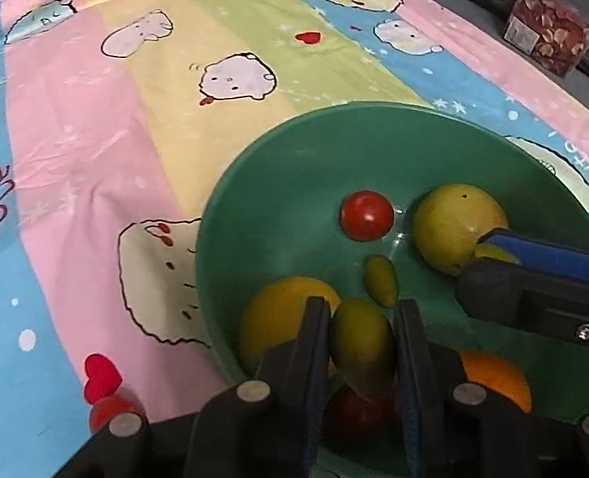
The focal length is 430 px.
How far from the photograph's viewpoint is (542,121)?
15.04 inches

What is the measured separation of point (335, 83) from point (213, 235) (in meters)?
0.240

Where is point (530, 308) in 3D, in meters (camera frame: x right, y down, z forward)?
(0.060, 0.019, 0.096)

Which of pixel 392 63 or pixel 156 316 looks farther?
pixel 392 63

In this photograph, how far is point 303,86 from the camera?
353mm

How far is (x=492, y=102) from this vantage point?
0.390m

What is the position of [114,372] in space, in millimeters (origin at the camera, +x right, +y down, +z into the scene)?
(-98, 71, 204)

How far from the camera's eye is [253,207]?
0.704 ft

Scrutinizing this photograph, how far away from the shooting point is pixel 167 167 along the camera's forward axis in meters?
0.287

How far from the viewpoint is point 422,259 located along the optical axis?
25.9 cm

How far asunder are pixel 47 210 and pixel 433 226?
235mm

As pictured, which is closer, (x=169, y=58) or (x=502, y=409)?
(x=502, y=409)

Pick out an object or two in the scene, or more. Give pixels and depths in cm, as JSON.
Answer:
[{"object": "small green fruit", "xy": [381, 281], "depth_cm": 23.6}, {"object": "green bowl", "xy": [256, 183], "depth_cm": 21.0}, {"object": "red packet", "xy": [549, 38], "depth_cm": 46.5}, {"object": "red tomato", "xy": [366, 215], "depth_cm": 25.3}, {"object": "yellow fruit", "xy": [276, 314], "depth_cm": 18.4}, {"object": "green mango", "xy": [363, 353], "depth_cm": 10.8}]

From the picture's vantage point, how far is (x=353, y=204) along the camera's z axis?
0.256 metres

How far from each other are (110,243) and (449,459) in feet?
0.691

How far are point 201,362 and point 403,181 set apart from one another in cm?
16.6

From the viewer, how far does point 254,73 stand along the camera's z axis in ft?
1.154

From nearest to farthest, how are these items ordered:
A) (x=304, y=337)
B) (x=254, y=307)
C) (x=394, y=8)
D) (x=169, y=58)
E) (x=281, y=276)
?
(x=304, y=337), (x=254, y=307), (x=281, y=276), (x=169, y=58), (x=394, y=8)
